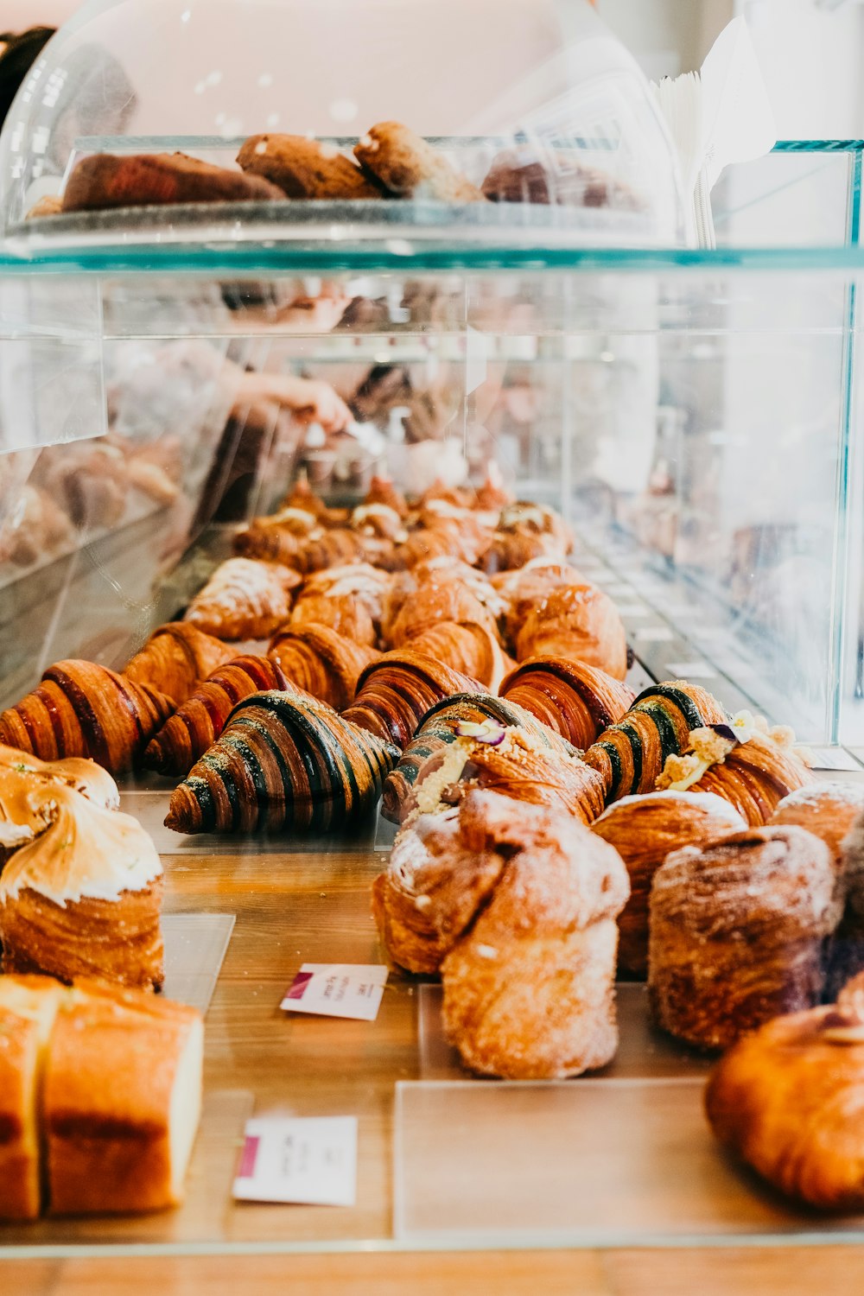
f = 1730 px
From where this photo was taken, how far away is the chocolate croissant seen at column 282, row 770? No need to be exact.
~0.91 metres
Say the depth of the white label card seen at column 300, row 1160. No need to be exact.
~0.63 metres
If you stretched a string from the chocolate croissant seen at column 282, row 770 straight to the white label card seen at column 300, row 1160, how long would it be? No need to be exact.
~0.31 metres
